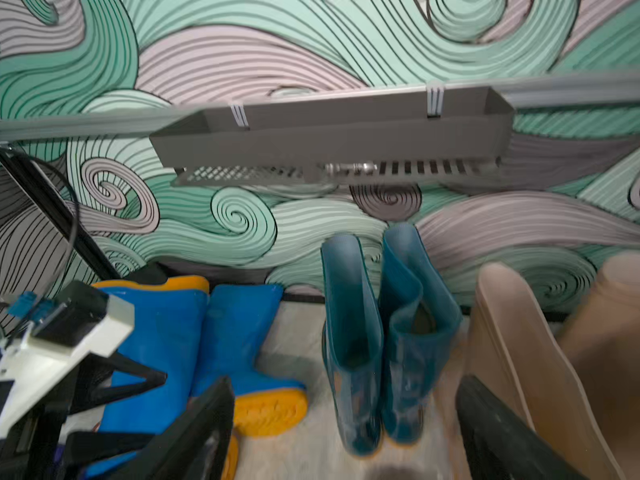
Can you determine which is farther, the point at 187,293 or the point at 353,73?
the point at 187,293

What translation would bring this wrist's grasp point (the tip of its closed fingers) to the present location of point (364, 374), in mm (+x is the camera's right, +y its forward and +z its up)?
(32, 141, -61)

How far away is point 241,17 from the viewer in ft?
1.224

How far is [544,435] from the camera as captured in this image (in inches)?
7.03

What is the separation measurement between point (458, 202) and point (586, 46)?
0.746ft

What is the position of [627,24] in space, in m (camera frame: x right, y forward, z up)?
(0.340, 0.268, 0.223)

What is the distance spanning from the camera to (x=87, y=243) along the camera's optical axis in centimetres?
73.6

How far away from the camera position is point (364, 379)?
242mm

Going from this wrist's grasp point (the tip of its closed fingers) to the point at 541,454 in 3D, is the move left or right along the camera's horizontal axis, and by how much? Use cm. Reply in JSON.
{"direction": "right", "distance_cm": 4.3}

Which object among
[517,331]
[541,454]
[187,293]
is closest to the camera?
[541,454]

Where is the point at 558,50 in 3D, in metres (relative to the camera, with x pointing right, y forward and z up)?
(0.285, 0.297, 0.212)

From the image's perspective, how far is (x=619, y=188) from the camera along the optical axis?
14.11 inches

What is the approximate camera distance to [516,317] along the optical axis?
0.214 m

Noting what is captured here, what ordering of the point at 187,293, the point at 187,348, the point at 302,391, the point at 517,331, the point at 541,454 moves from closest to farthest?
the point at 541,454, the point at 517,331, the point at 302,391, the point at 187,348, the point at 187,293

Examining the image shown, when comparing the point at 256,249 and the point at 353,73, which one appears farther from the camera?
the point at 256,249

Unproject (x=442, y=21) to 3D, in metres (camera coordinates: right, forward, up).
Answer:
(0.150, 0.315, 0.249)

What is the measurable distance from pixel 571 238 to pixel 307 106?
0.472 m

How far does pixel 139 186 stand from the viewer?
605 millimetres

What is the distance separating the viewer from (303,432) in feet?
1.370

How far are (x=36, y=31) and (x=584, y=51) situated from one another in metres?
0.778

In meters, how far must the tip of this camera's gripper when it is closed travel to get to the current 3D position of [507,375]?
0.163

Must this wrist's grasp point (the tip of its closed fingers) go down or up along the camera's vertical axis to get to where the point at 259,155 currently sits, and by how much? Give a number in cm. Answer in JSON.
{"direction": "up", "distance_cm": 13.7}

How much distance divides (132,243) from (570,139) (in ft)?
2.991

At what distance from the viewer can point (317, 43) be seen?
1.200 feet

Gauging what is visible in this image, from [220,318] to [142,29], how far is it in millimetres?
467

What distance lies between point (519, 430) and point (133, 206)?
0.754 meters

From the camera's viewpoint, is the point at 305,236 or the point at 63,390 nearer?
the point at 63,390
